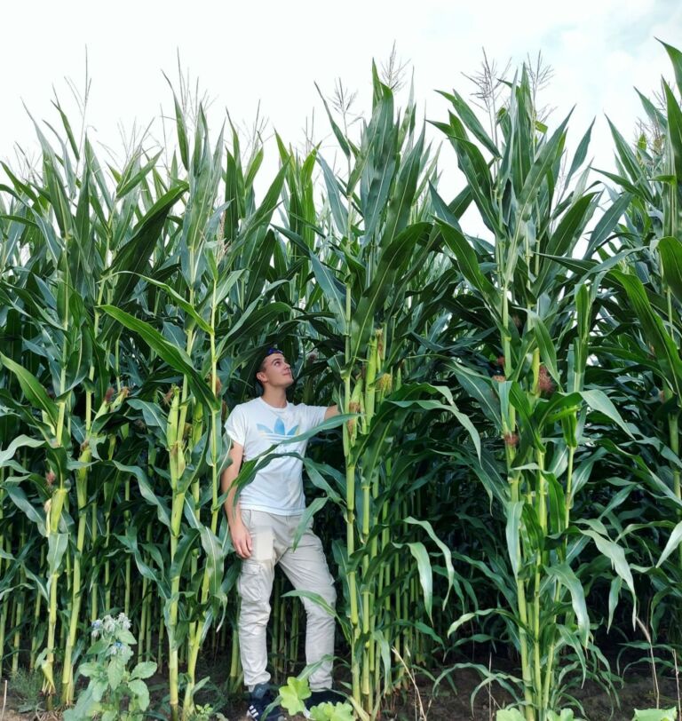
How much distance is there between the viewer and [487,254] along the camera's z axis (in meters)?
2.84

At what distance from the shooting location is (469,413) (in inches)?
112

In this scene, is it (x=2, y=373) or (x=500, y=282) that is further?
(x=2, y=373)

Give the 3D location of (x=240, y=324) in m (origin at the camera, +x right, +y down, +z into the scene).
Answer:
(-0.40, -0.14, 2.71)

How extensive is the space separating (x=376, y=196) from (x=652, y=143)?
4.18 ft

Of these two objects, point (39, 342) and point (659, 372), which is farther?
point (39, 342)

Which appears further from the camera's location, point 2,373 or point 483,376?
point 2,373

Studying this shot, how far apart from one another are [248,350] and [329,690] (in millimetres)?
1457

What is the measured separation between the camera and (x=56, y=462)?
2662mm

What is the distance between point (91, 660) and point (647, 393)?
257 centimetres

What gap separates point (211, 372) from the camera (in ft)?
8.96

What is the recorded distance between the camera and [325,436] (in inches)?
125

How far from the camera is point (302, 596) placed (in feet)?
8.77

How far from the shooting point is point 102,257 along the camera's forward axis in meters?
3.00

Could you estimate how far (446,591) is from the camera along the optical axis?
3.35m

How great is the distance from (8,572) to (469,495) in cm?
209

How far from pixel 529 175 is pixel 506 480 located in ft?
3.69

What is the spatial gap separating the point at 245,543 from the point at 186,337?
35.9 inches

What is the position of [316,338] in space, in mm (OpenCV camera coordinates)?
(-118, -105, 3264)

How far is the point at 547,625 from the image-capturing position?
2.31 metres

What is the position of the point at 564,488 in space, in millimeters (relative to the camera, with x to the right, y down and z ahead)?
(852, 489, 2586)
